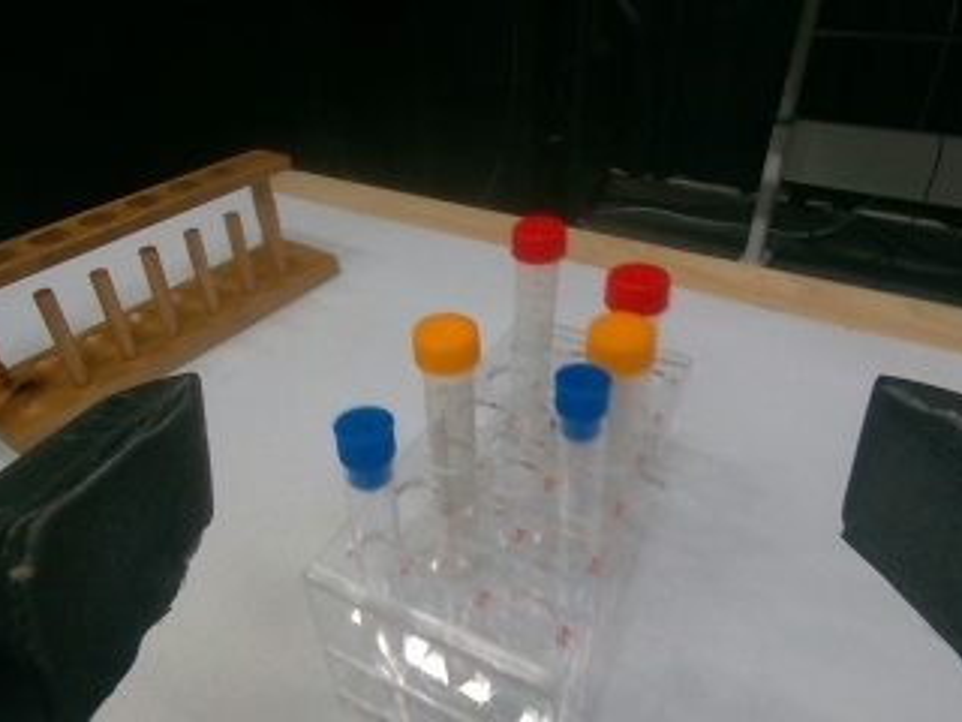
What would you say the width of the bright red cap near (638, 281) is?

about 0.8 inches

In the real world, how wide is the orange cap near (443, 338)?

about 0.8 inches

Between the orange cap near (443, 338) and the bright red cap near (638, 281), what's the distance?

about 2.6 inches

What's the camera depth reading for the bright red cap near (638, 281)?

about 8.3 inches

